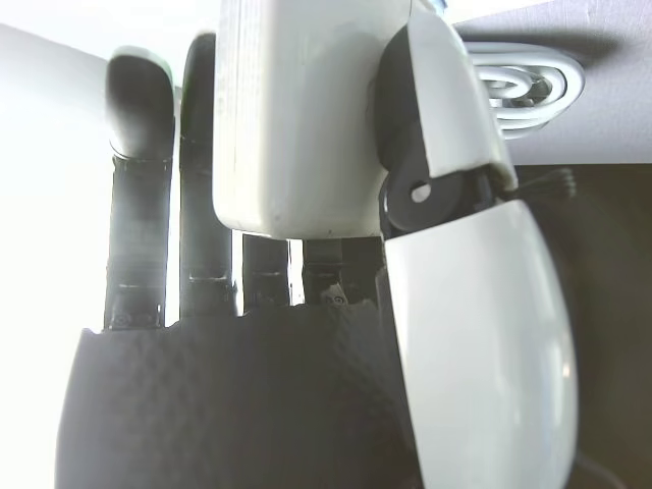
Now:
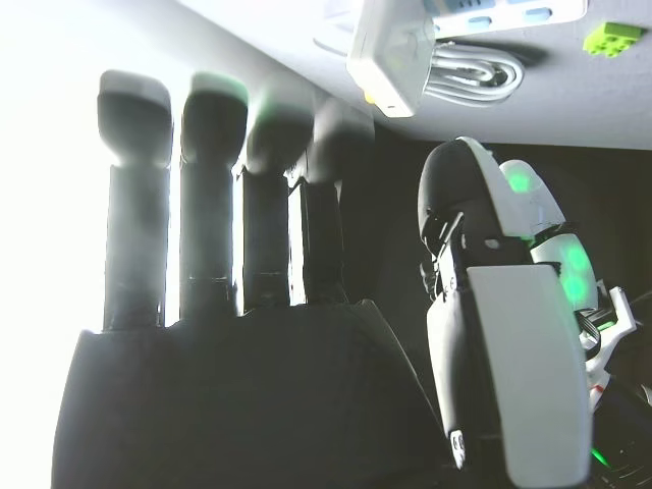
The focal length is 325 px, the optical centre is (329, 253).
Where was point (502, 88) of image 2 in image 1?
[543, 107]
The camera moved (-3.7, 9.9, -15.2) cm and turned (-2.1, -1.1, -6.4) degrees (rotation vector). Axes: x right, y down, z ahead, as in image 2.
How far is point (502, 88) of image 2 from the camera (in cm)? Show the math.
Match in image 1: (543, 107)
Lens distortion: too large to triangulate
Depth ≈ 36.0 cm
